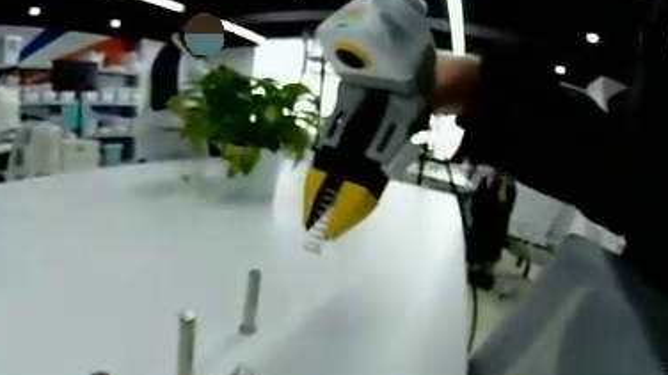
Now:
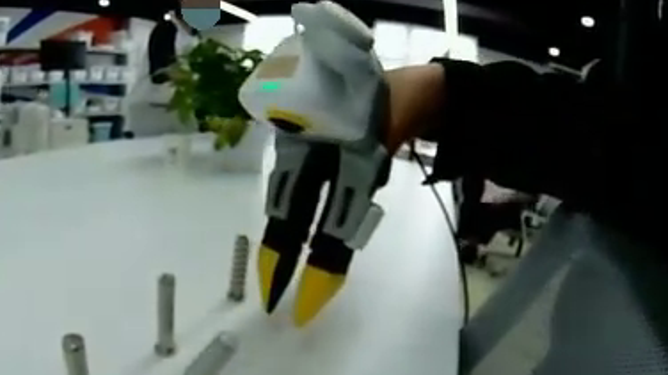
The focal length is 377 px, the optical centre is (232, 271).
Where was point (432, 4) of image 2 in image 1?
[439, 25]
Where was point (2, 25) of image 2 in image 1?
[15, 44]
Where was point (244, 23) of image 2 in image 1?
[254, 47]
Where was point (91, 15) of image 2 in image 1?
[103, 36]
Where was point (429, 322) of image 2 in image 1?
[438, 353]
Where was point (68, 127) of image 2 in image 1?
[80, 148]
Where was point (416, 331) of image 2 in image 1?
[426, 362]
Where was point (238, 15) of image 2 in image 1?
[248, 37]
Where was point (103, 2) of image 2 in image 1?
[115, 23]
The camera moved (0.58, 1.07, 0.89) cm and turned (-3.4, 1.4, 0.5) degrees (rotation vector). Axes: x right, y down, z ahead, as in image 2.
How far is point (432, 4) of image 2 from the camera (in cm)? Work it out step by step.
In image 1: (439, 25)
Lens distortion: too large to triangulate
Depth by eye ≈ 309.8 cm
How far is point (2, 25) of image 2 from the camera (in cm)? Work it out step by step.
In image 1: (15, 44)
Lens distortion: too large to triangulate
Depth by eye ≈ 327.9 cm
